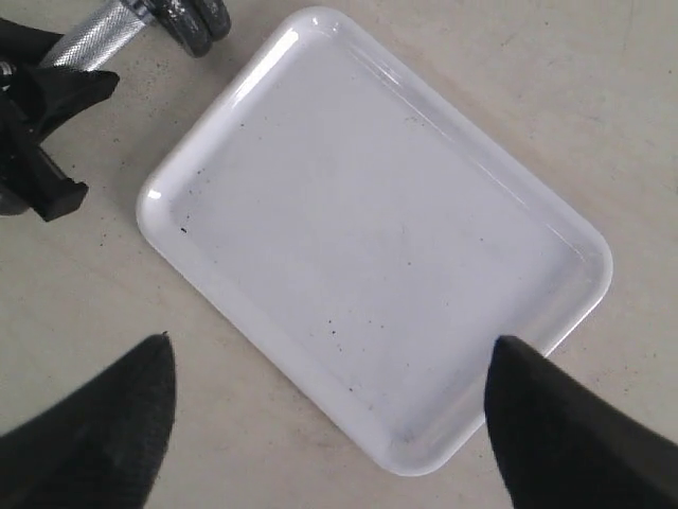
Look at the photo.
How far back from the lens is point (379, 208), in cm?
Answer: About 33.3 centimeters.
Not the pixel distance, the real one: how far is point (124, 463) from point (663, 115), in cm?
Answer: About 34.2 centimeters.
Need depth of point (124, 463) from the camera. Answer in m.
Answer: About 0.081 meters.
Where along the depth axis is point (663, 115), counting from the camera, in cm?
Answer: About 31.4 centimeters.
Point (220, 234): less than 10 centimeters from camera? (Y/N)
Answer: N.
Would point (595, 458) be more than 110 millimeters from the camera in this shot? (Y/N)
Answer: N.
